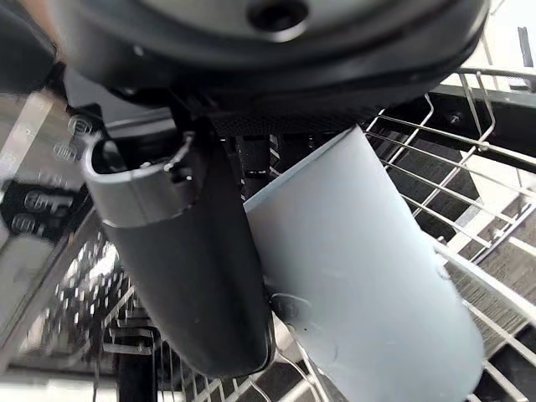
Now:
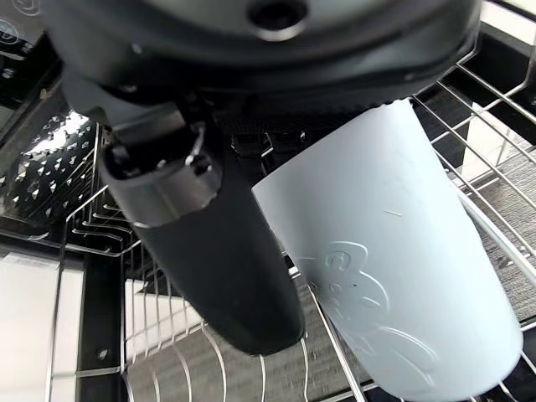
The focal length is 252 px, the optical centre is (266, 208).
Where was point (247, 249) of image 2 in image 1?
moved
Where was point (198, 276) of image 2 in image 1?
on the gripper
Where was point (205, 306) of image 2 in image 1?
on the gripper
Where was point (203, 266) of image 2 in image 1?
on the gripper
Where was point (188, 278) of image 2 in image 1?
on the gripper
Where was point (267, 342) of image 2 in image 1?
on the gripper
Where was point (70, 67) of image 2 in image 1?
on the gripper
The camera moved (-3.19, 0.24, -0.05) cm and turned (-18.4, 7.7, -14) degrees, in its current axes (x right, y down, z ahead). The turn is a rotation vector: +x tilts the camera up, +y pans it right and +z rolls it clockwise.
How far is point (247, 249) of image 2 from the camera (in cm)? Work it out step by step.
Match in image 1: it moved, so can't triangulate
Depth ≈ 6.5 cm
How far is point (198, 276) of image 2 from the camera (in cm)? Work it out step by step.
Match in image 1: it moves with the camera, so can't triangulate
Depth ≈ 6.4 cm
